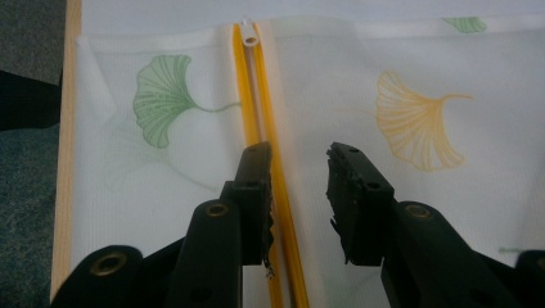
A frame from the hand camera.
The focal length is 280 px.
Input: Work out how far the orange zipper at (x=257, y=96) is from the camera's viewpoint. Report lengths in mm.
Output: 154 millimeters
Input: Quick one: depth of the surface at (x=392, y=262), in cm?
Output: 7.0 centimeters
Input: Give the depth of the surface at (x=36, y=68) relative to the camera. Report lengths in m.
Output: 0.800 meters
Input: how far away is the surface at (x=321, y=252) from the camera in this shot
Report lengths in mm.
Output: 131 millimeters
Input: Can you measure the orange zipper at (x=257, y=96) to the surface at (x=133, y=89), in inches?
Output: 2.7 inches
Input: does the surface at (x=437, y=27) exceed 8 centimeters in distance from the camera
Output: Yes
